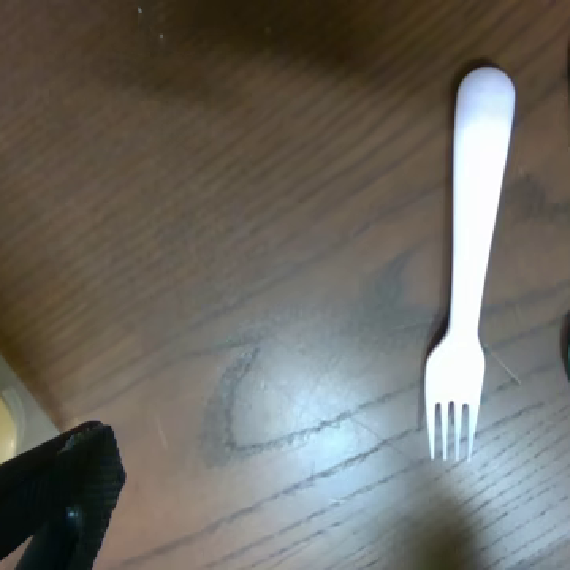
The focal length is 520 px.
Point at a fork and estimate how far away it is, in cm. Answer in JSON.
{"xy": [485, 100], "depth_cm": 18.9}
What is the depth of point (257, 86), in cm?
19.5
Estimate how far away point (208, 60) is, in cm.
19.2
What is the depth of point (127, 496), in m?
0.238
